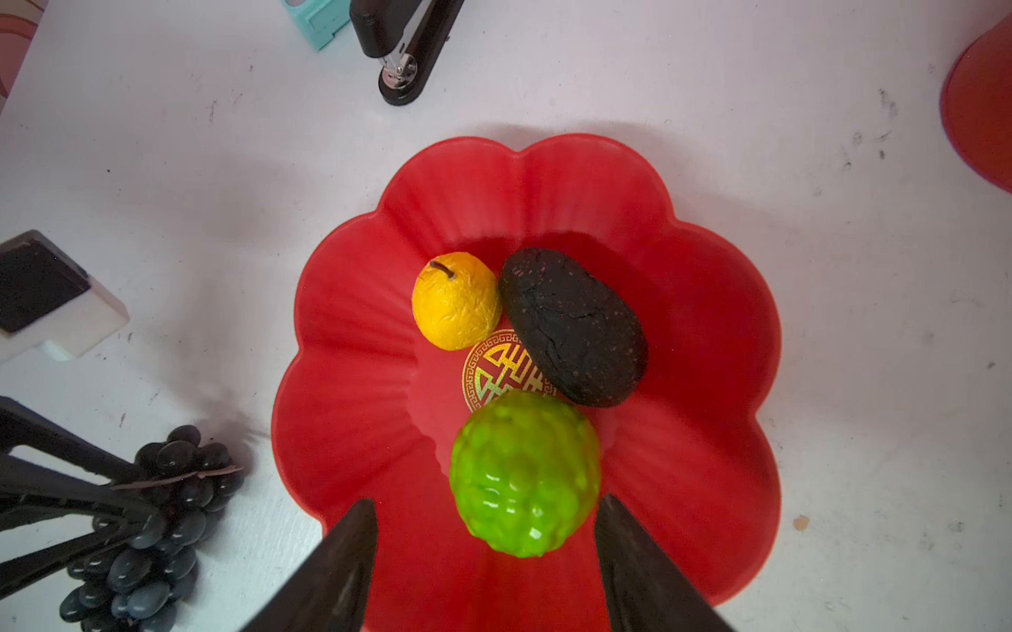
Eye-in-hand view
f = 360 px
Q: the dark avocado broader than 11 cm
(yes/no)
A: no
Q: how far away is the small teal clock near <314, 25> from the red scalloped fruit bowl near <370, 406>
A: 29.0 cm
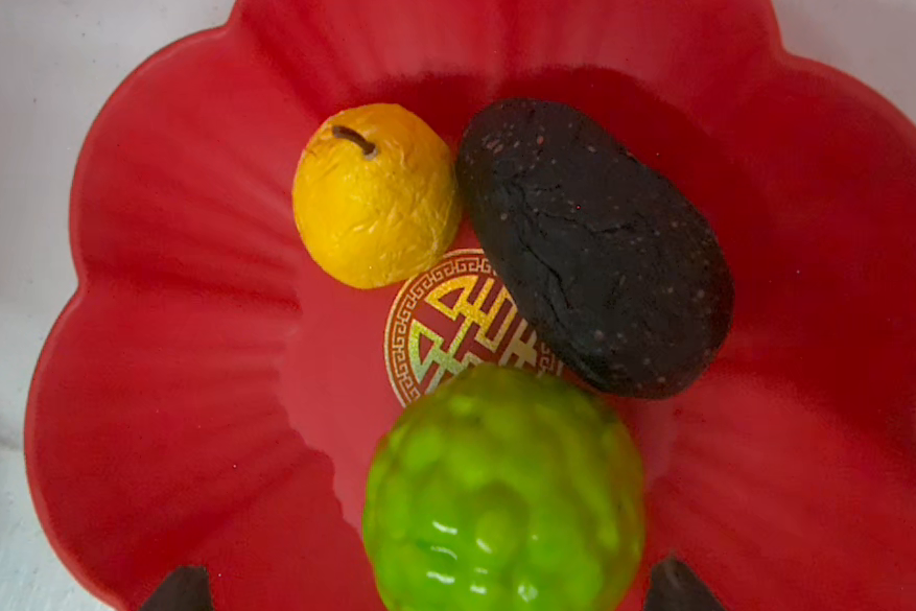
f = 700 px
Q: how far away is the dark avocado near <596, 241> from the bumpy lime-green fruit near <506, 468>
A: 5.6 cm
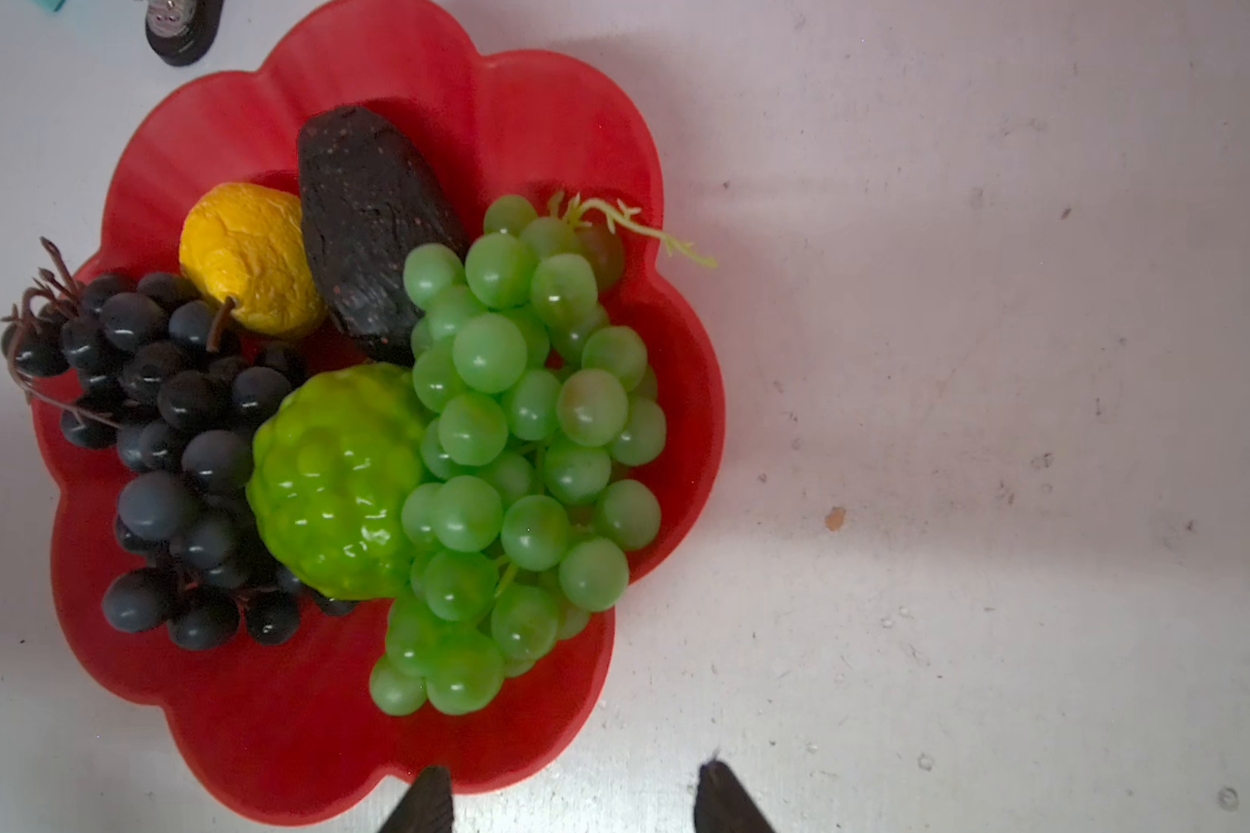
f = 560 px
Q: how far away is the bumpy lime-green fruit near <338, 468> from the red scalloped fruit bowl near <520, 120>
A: 12.1 cm
